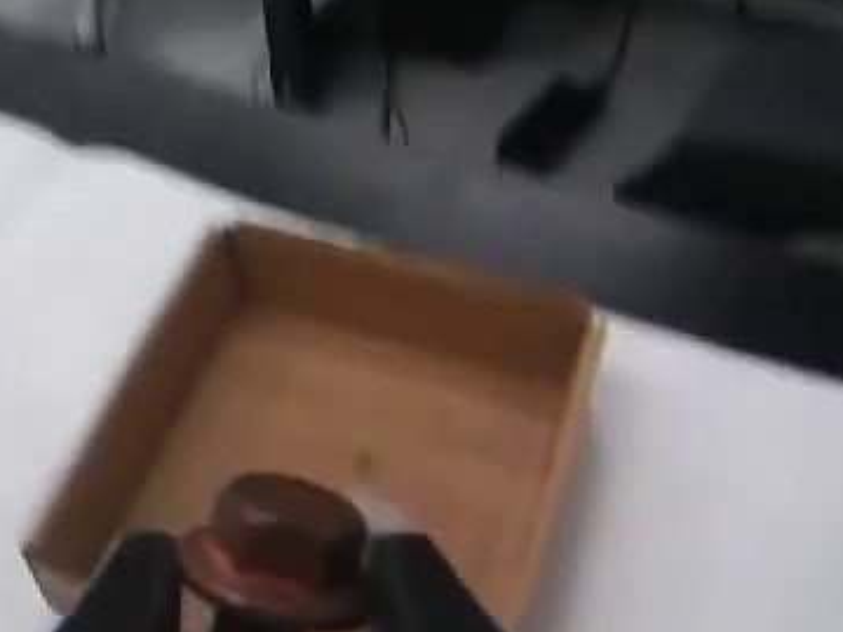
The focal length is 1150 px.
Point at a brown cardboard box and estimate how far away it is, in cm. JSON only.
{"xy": [409, 386], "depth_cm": 45.3}
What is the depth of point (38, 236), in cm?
52.3
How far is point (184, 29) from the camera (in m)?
1.924
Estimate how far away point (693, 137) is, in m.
0.993
